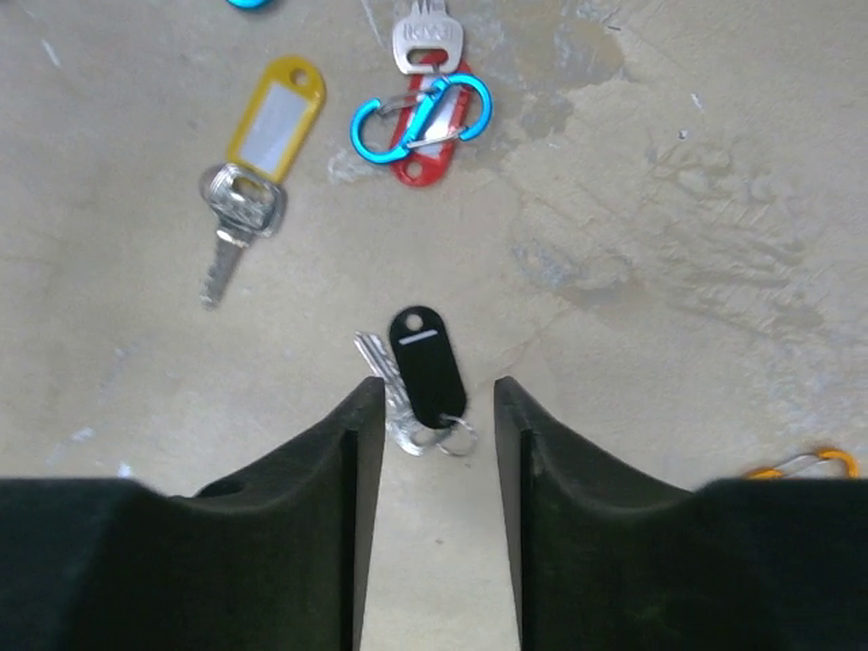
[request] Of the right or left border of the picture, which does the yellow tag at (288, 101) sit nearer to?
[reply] left
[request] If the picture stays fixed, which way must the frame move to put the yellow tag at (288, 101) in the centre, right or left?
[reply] left
